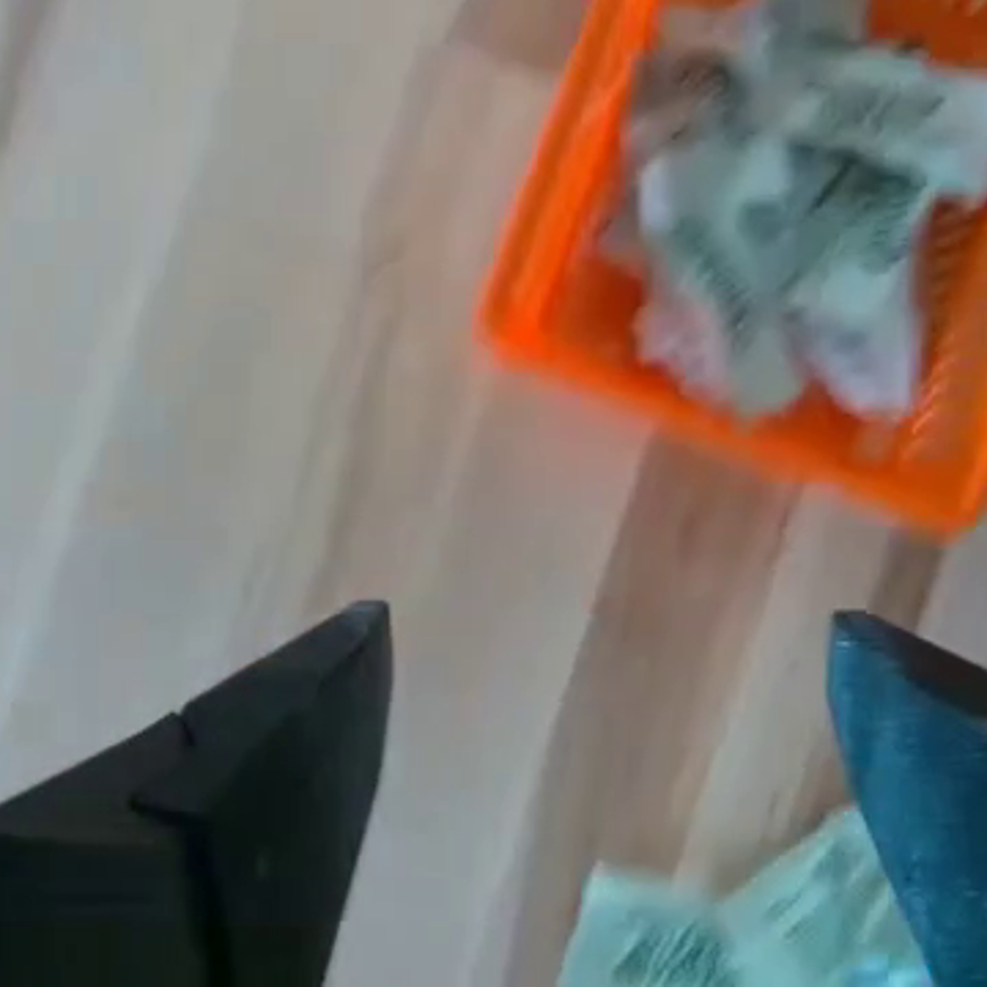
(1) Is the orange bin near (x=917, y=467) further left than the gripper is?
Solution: no
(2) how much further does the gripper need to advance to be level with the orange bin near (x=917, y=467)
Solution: 99 millimeters
